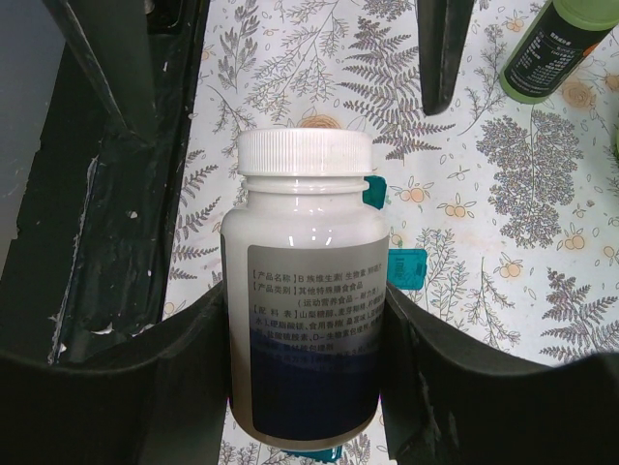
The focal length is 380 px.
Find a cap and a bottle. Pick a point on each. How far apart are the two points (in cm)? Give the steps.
Cap: pixel (308, 152), depth ≈ 9.3 cm
Bottle: pixel (306, 247), depth ≈ 9.3 cm
Gap in the image plane ≈ 2.3 cm
Depth gap = 9.3 − 9.3 = 0.0 cm
Total distance = √(gap in the image plane² + depth gap²) = √(2.3² + 0.0²) = 2.3 cm
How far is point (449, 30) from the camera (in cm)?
9.5
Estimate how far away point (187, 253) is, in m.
0.300
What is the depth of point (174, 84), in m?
0.350
